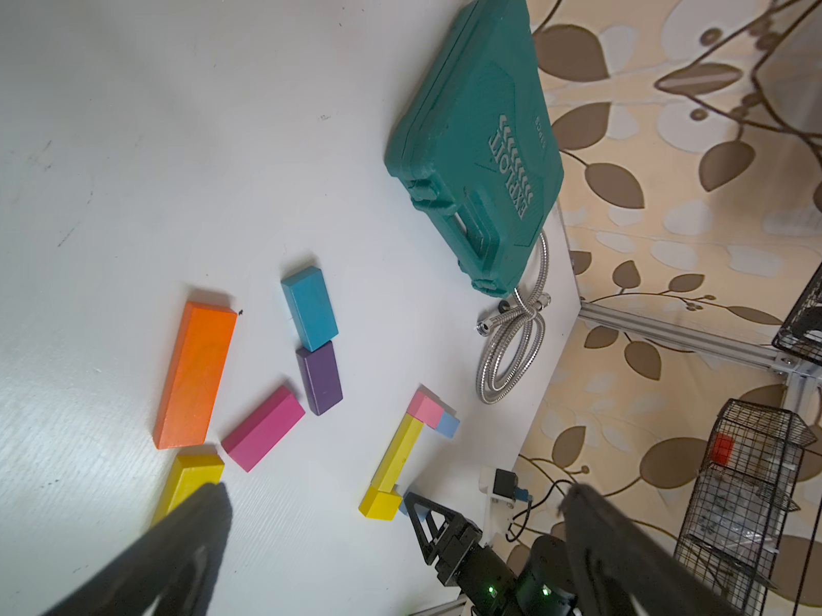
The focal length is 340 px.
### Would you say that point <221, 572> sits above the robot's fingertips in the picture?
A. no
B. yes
A

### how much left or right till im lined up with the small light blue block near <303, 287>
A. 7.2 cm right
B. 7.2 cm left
B

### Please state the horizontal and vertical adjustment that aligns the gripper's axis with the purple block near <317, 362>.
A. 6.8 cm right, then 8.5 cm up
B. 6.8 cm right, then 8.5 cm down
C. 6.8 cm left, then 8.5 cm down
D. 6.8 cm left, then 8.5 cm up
C

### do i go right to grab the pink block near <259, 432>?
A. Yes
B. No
B

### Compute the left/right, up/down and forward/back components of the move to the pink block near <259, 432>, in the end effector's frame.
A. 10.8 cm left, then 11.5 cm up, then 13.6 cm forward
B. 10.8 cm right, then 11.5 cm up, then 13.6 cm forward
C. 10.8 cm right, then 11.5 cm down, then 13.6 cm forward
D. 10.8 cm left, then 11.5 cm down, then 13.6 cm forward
D

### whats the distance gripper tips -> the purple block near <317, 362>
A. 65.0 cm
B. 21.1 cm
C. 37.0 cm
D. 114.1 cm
B

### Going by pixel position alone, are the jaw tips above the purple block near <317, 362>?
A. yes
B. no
B

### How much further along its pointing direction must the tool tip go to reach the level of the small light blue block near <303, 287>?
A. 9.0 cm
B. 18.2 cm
B

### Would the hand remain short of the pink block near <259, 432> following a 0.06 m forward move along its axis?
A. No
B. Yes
B

